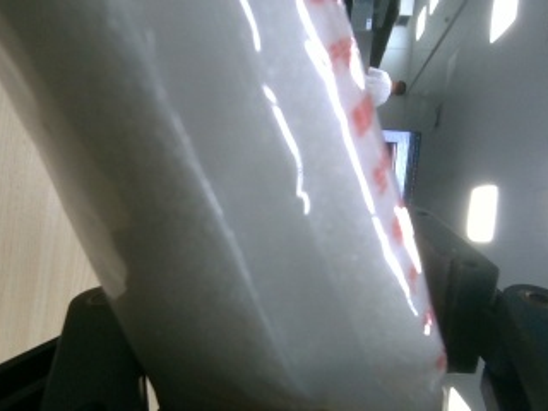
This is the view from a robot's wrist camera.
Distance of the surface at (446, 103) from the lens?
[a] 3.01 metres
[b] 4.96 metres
a
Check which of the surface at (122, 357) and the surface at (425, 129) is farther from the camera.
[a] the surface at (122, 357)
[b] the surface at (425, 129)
b
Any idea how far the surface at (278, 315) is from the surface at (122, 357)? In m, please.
0.03 metres.
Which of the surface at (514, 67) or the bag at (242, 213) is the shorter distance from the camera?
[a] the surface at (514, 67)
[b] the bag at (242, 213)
b
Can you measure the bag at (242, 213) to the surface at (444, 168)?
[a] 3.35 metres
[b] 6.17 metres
a
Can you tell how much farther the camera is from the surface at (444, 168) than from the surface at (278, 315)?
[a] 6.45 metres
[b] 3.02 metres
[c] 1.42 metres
b
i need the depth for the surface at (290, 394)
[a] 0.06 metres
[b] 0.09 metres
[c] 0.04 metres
a
